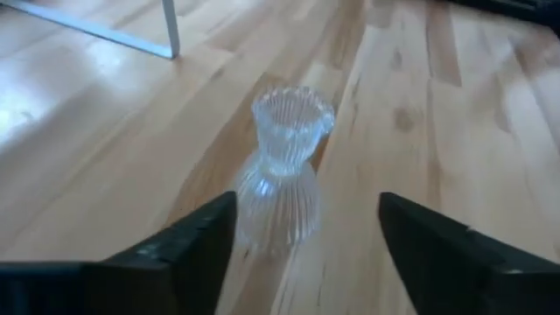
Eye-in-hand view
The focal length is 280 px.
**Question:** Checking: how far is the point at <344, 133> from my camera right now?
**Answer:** 26.0cm.

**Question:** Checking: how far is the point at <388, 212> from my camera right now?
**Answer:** 9.7cm.

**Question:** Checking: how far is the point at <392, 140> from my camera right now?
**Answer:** 26.2cm.

